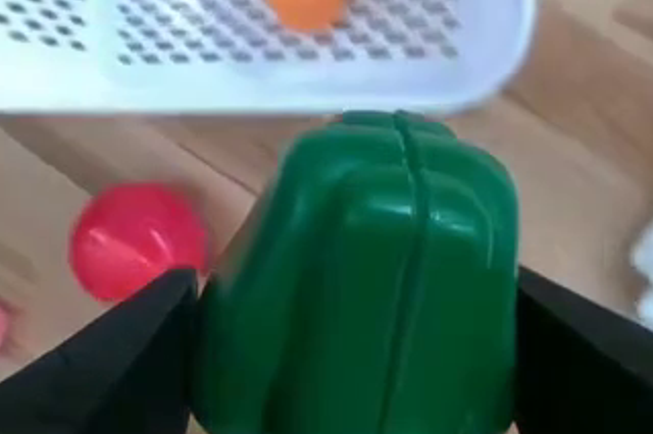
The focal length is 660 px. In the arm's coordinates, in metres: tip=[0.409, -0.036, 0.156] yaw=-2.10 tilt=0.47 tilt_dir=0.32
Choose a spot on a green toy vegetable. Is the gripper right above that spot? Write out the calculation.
Green toy vegetable: at (360, 314)
Going straight down, the gripper lands at: (354, 292)
Gap right in the image ≈ 0.008 m
Gap up in the image ≈ 0.004 m
Image right, in the arm's axes = (cos(yaw), sin(yaw)) = (cos(-2.10), sin(-2.10)) = (-0.505, -0.863)
Image up, in the arm's axes = (-sin(yaw), cos(yaw)) = (0.863, -0.505)
Move = gap right · image right + gap up · image up = 0.008 · (-0.505, -0.863) + 0.004 · (0.863, -0.505) = (-0.001, -0.009) m
Goal = tip + move = (0.409, -0.036) + (-0.001, -0.009) = (0.408, -0.045) m
Length of the move = √((-0.001)² + (-0.009)²) = 0.009 m
Lined up (within 0.02 m)? 0.009 < 0.02, so yes
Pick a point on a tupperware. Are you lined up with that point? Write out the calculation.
Tupperware: at (221, 74)
Going straight down, the gripper lands at: (354, 292)
Gap right in the image ≈ -0.100 m
Gap up in the image ≈ 0.054 m
Image right, in the arm's axes = (cos(yaw), sin(yaw)) = (cos(-2.10), sin(-2.10)) = (-0.505, -0.863)
Image up, in the arm's axes = (-sin(yaw), cos(yaw)) = (0.863, -0.505)
Move = gap right · image right + gap up · image up = -0.100 · (-0.505, -0.863) + 0.054 · (0.863, -0.505) = (0.097, 0.059) m
Goal = tip + move = (0.409, -0.036) + (0.097, 0.059) = (0.506, 0.023) m
Length of the move = √(0.097² + 0.059²) = 0.114 m
Lined up (within 0.02 m)? 0.114 ≥ 0.02, so no
